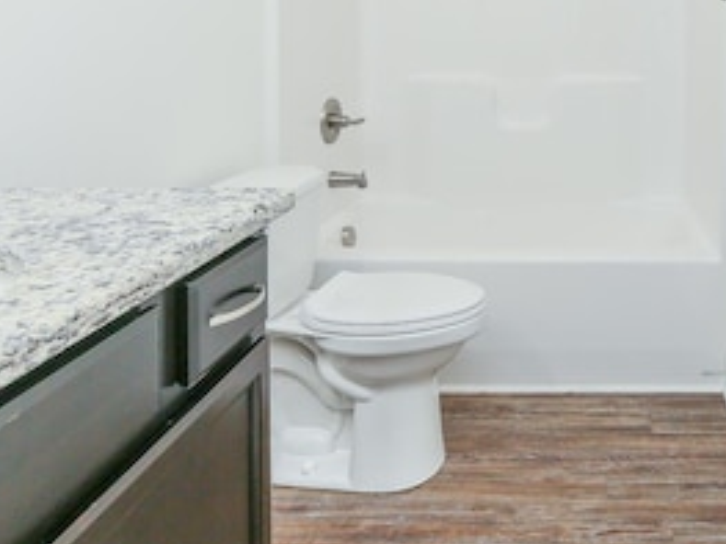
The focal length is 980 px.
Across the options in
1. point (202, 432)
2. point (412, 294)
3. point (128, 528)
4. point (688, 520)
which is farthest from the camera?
point (412, 294)

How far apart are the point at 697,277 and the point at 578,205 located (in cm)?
93

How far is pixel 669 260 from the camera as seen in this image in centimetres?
281

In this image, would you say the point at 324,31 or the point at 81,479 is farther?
the point at 324,31

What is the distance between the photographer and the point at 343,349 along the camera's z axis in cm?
234

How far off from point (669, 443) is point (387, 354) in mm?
823

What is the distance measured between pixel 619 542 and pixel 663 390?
0.93 metres

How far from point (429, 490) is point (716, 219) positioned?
1.24 m

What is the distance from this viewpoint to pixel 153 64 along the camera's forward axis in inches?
84.5

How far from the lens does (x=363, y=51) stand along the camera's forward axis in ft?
12.3

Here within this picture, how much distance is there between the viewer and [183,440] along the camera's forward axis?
109cm

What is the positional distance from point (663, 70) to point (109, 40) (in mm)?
2279

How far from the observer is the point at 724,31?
2.79 metres

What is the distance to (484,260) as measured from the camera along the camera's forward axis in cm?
291

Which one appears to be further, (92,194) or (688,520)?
(688,520)

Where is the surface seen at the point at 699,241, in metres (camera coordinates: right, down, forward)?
(1.08, -0.09, 3.02)

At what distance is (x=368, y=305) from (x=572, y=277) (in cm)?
74

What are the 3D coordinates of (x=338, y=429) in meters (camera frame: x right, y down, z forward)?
(-0.05, 0.39, 2.51)

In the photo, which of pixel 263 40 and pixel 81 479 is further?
pixel 263 40

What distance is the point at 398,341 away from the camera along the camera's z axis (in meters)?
2.30

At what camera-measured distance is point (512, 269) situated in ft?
9.51

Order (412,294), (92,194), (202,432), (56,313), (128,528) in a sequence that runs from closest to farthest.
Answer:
(56,313), (128,528), (202,432), (92,194), (412,294)

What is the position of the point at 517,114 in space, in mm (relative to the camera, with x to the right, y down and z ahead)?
(590, -602, 3682)
